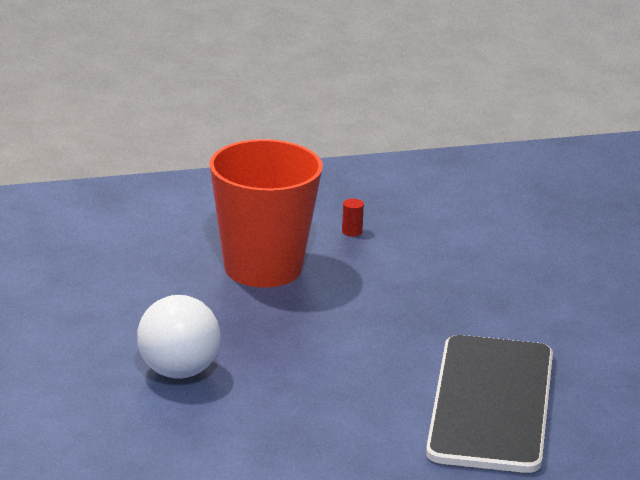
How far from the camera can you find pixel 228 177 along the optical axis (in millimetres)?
1731

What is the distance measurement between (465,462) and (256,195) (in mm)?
271

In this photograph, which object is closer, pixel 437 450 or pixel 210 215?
pixel 437 450

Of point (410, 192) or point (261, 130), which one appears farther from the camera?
point (261, 130)

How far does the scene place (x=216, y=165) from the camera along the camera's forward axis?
1.712 m

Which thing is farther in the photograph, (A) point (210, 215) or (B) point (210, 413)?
(A) point (210, 215)

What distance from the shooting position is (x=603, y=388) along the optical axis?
161.3 cm

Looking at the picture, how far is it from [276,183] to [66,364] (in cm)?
23.2

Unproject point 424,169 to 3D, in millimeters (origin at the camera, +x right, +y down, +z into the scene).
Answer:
(85, -57, 1897)

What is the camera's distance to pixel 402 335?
1.665 meters

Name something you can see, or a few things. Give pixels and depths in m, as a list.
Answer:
- phone (491, 404): 1.574 m
- ball (178, 336): 1.569 m

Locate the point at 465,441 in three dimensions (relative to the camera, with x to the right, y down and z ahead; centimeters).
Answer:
(9.5, 13.2, 153.3)

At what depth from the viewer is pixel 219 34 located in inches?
162.30

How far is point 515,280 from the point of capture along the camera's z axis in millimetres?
1741

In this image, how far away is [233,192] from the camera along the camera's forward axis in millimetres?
1676

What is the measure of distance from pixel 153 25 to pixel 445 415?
266.1 centimetres

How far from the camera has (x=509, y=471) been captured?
4.981 feet

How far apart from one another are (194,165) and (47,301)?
1.987 metres
